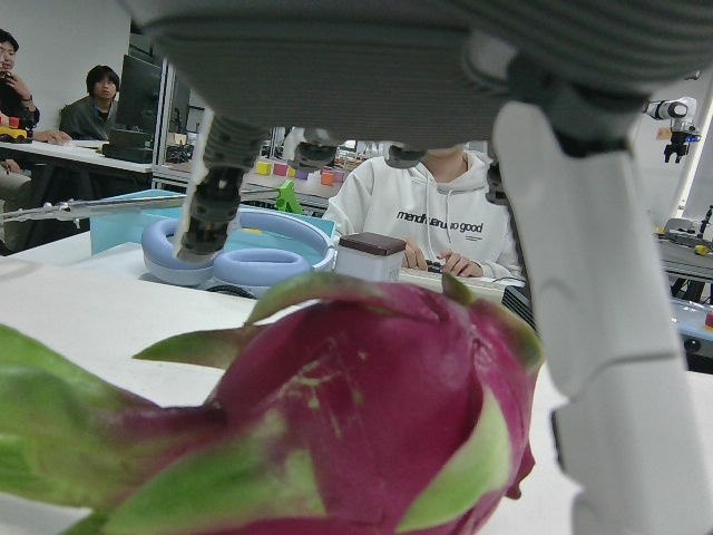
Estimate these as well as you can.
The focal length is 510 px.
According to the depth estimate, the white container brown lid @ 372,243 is 23.0 in from the camera.
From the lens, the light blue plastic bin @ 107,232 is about 25.2 in away.
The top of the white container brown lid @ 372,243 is 2.0 in above the table.
